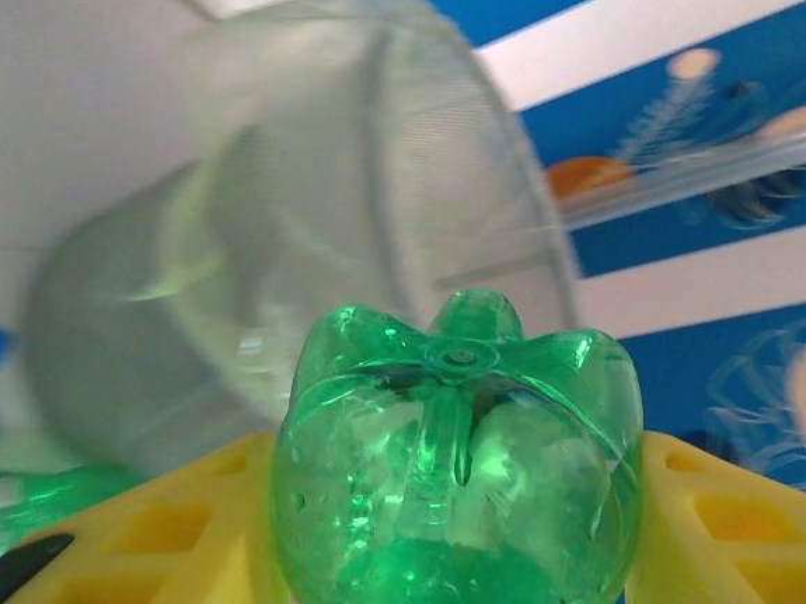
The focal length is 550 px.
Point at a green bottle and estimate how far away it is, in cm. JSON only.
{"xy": [457, 460], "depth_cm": 7.2}
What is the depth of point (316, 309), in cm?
19.9
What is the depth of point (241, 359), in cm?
22.3
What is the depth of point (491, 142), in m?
0.405
